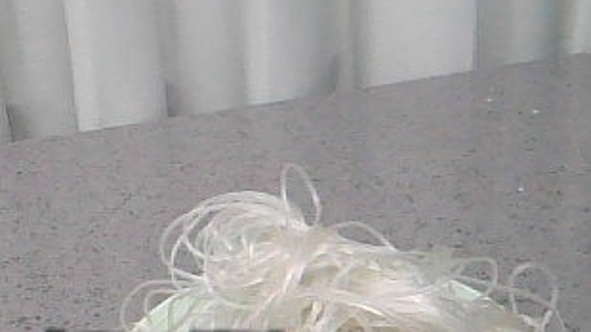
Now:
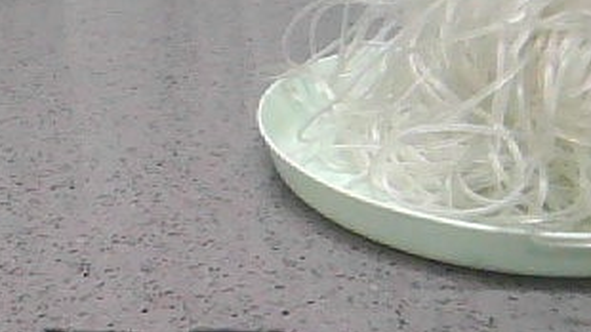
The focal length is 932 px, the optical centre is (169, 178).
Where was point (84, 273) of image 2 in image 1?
out of view
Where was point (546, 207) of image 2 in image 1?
out of view
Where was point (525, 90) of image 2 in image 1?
out of view
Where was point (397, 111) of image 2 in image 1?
out of view
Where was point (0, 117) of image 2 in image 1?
out of view
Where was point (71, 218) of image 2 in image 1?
out of view
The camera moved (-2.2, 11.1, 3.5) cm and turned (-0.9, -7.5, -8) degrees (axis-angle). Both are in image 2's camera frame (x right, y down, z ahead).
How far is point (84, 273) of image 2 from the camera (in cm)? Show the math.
Same point in image 1: out of view, so can't triangulate
Estimated depth ≈ 29.7 cm
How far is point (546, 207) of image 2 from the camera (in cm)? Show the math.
Same point in image 1: out of view, so can't triangulate
Estimated depth ≈ 28.1 cm
